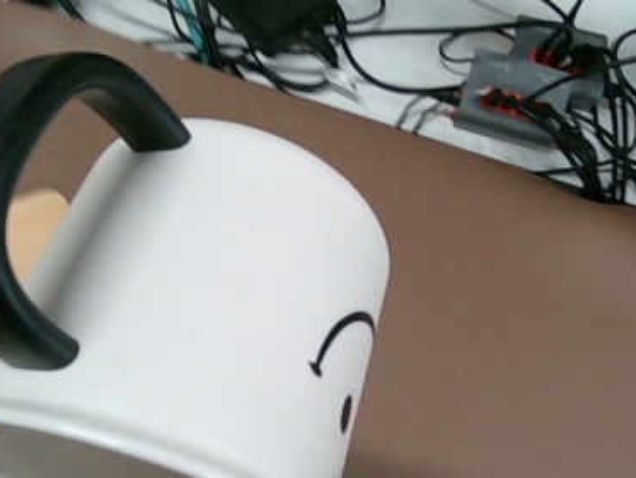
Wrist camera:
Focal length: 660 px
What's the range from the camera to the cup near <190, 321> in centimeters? Around 12.4 cm.
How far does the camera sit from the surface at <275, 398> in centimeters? Around 12.5 cm.
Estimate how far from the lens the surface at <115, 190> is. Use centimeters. Around 14.4 cm.
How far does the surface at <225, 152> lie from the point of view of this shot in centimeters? Around 15.1 cm.
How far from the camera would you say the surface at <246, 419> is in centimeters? Around 12.0 cm.
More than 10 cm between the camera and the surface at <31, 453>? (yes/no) Yes.
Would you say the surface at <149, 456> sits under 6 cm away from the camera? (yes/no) No.
